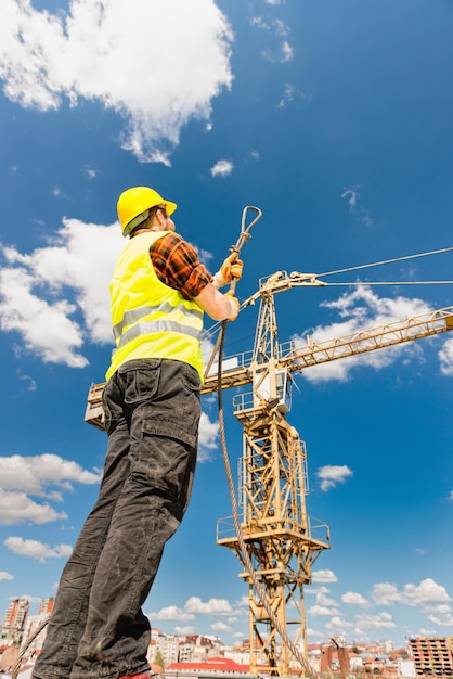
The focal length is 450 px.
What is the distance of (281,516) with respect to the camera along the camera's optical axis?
18516 millimetres

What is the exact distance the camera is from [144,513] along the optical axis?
4.87 ft

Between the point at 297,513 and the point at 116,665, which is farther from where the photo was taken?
the point at 297,513

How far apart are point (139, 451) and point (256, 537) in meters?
18.5

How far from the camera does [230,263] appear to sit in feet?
9.14

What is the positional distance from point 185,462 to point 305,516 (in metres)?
19.7

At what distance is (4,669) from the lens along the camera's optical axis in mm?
3084

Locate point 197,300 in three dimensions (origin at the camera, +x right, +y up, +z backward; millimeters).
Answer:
(-127, 171, -1981)

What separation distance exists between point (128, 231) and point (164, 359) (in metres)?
0.90

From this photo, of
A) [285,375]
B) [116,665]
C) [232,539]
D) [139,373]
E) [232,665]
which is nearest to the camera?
[116,665]

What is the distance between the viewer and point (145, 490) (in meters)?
1.51

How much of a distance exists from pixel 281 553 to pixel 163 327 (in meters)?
18.8

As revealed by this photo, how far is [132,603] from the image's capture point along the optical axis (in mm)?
1379

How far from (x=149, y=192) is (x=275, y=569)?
61.4ft

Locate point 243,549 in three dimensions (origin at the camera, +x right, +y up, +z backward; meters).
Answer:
(0.09, -1.09, -2.31)

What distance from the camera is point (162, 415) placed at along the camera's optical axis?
163cm

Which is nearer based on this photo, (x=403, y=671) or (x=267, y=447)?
(x=267, y=447)

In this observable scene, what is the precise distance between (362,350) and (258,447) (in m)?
7.59

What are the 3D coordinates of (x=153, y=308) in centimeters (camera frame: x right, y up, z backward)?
(-31, 13, -191)

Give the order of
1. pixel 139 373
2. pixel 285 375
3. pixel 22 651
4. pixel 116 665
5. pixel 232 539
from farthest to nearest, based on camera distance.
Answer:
pixel 285 375
pixel 232 539
pixel 22 651
pixel 139 373
pixel 116 665

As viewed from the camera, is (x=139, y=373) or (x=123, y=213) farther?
(x=123, y=213)

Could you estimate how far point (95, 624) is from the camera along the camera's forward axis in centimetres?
134

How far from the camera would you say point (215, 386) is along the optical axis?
22.2 m
